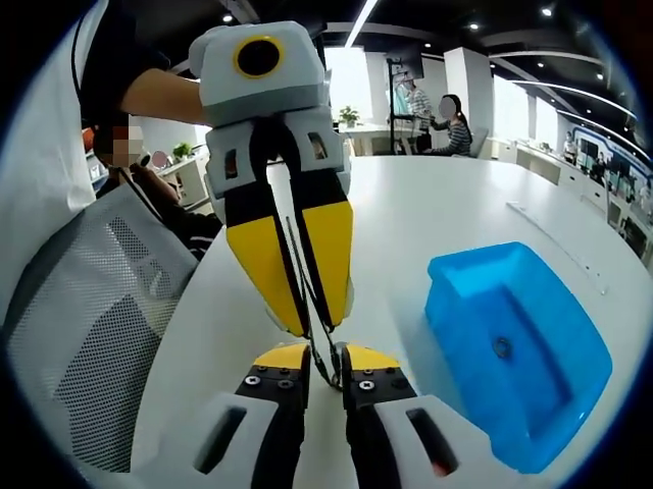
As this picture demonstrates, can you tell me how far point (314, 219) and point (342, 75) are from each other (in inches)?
177.15

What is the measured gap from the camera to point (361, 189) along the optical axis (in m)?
0.423

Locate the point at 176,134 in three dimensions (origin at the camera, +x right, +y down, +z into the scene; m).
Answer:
(-3.112, -2.343, 3.135)

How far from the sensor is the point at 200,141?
3.630 metres

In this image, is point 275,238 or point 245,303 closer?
point 275,238

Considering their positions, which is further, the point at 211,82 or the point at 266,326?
the point at 266,326

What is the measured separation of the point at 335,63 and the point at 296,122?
4504mm

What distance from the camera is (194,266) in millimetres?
261

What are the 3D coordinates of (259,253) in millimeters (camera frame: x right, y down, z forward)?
(-25, 1, 77)

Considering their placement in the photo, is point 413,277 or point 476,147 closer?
point 413,277

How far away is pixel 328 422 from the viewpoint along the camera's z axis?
0.340 ft

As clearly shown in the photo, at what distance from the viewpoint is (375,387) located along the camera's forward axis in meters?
0.068

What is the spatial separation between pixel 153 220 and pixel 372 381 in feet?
0.984

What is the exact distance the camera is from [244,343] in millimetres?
159

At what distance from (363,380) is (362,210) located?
11.72 inches

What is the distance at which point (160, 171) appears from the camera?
2453mm

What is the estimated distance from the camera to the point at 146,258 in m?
0.199

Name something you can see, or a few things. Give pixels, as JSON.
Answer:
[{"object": "tweezers", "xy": [318, 361]}]
